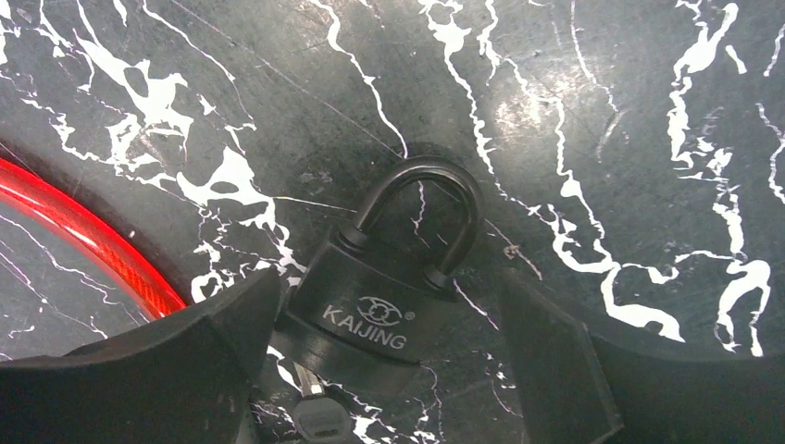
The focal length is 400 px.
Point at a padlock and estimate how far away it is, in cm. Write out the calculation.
Location: (367, 310)
Opposite edges: (322, 377), (463, 168)
Apparent size = √((463 − 322)² + (377 − 168)²) = 252 px
Actual size ≈ 8.9 cm
Depth = focal length × actual size / apparent size = 400 × 8.9 / 252 = 14.1 cm
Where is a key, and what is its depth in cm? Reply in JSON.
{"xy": [319, 415], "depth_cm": 18.9}
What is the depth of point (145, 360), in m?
0.070
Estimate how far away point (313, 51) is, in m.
0.126
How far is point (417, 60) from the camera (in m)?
0.128
